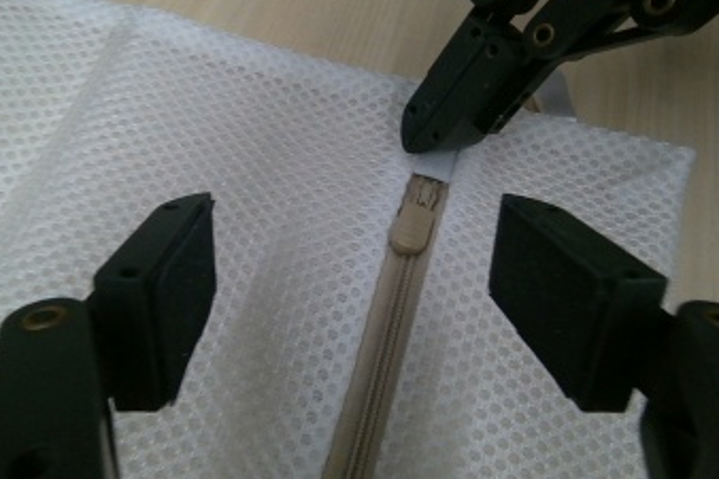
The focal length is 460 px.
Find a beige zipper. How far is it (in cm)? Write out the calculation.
Pixel: (411, 230)
Opposite edges: (366, 325), (407, 337)
Span in pixels = √((407 - 366)² + (337 - 325)²) = 43 px
Real span ≈ 1.2 cm
Depth = focal length · real span / span in pixels = 460 · 1.2 / 43 = 12.8 cm
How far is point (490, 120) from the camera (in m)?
0.127
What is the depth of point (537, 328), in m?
0.081
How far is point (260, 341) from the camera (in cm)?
12.4
